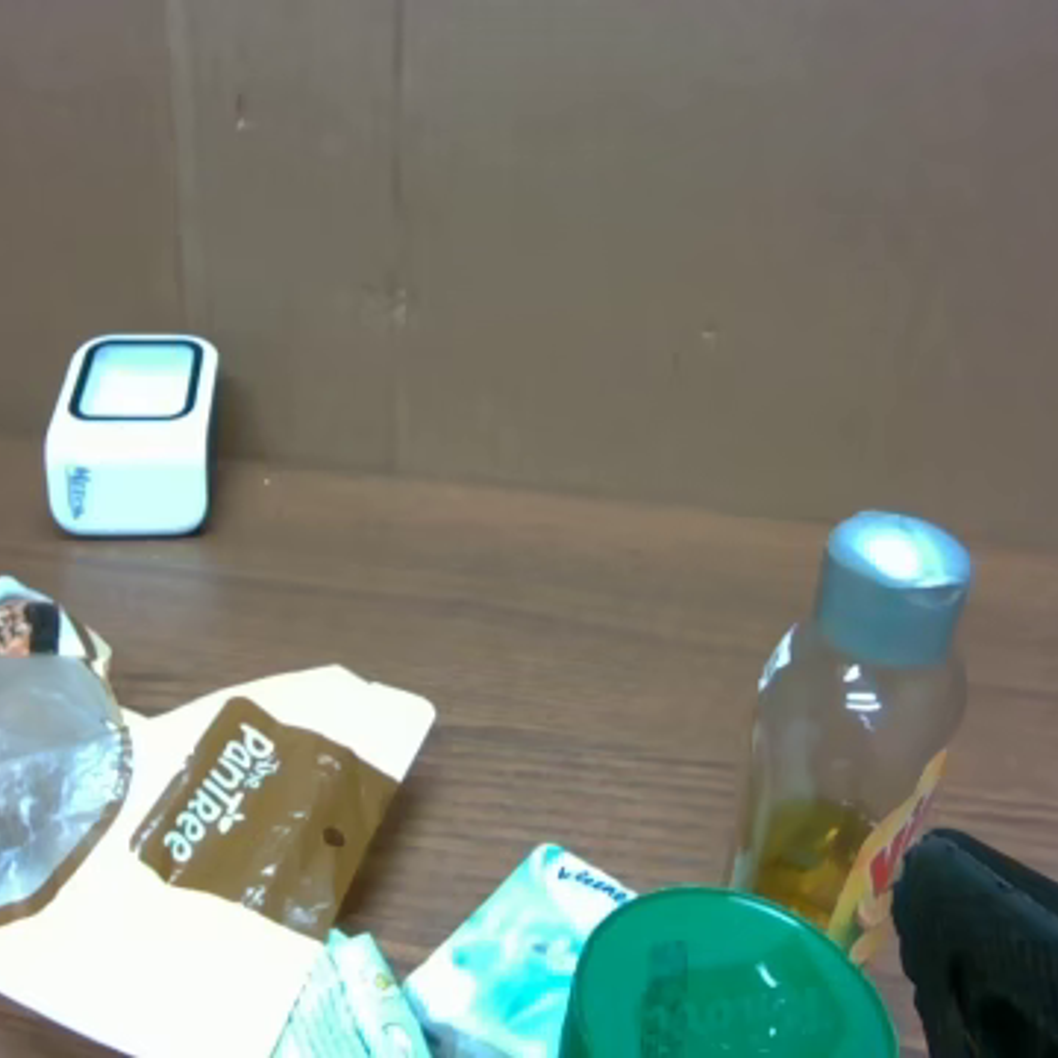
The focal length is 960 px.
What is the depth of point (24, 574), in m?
0.514
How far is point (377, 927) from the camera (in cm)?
31.1
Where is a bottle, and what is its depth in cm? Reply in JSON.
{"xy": [859, 686], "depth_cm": 22.0}
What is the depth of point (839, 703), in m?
0.223
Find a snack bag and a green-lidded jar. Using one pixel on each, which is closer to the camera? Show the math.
Snack bag: at (163, 836), depth: about 28.0 cm
Green-lidded jar: at (709, 974), depth: about 20.3 cm
Comparison: 20.3 < 28.0
Closer to the camera: green-lidded jar
